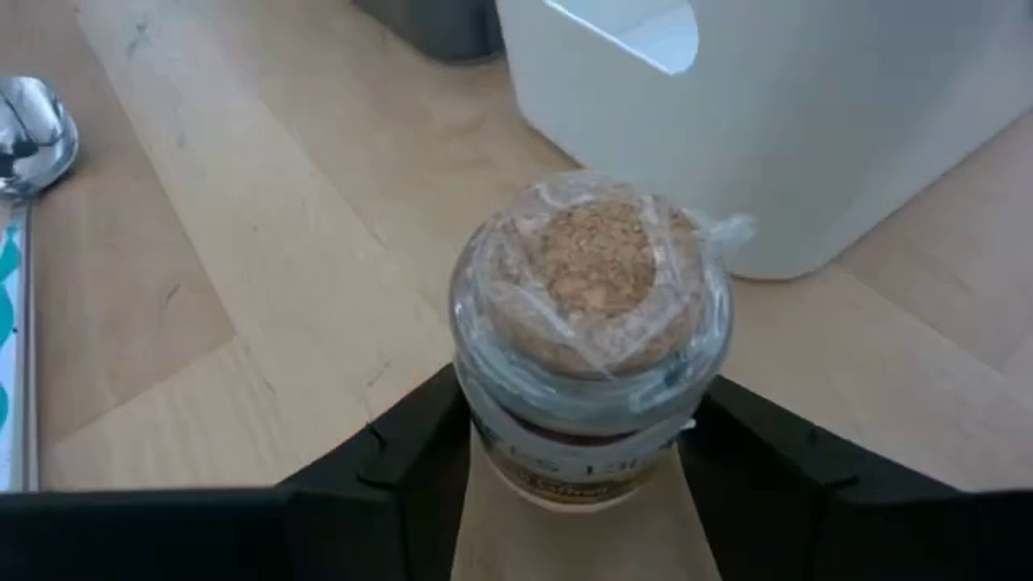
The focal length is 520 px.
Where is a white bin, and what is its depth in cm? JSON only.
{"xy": [786, 110], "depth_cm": 9.4}
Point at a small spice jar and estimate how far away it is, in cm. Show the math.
Location: (589, 297)
Endpoints: (455, 271), (696, 404)
Size in pixels = √((696 − 455)² + (404 − 271)²) = 275 px
Real size ≈ 3.5 cm
Depth = focal length × real size ÷ size in pixels = 520 × 3.5 ÷ 275 = 6.6 cm
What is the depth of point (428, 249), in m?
0.155
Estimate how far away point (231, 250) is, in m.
0.160
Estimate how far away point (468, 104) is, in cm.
19.8
